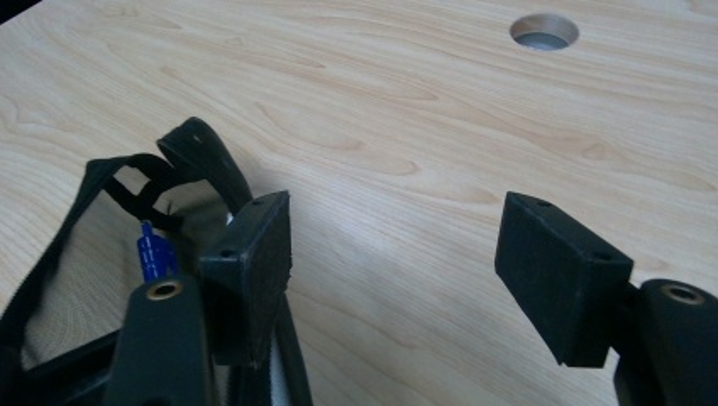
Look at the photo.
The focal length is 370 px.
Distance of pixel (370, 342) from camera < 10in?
yep
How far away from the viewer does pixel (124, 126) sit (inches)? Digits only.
11.5
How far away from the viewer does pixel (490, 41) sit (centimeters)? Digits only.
28.9
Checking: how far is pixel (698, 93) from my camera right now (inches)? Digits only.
9.1
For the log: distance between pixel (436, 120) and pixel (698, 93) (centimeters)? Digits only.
16.4
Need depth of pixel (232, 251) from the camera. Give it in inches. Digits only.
2.8
